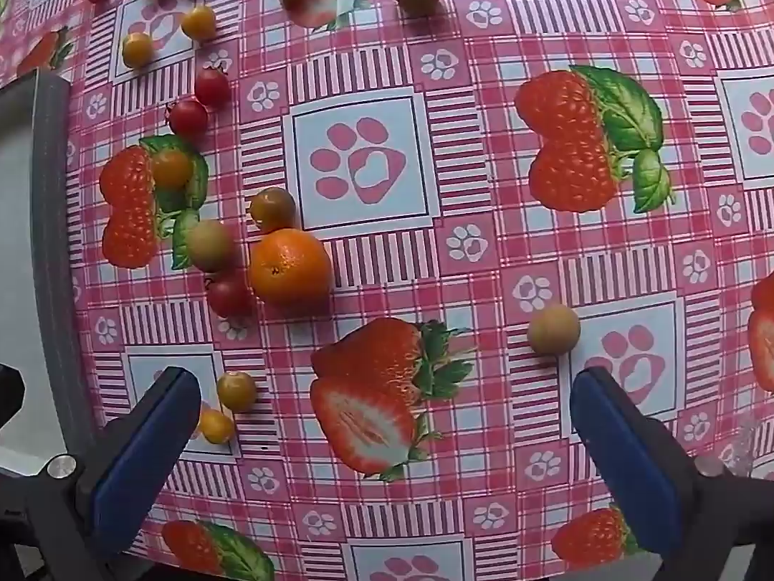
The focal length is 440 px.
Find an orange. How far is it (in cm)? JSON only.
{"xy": [288, 272], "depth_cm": 19.1}
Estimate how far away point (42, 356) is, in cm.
24.2
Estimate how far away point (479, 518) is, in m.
0.205
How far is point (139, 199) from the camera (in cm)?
23.7
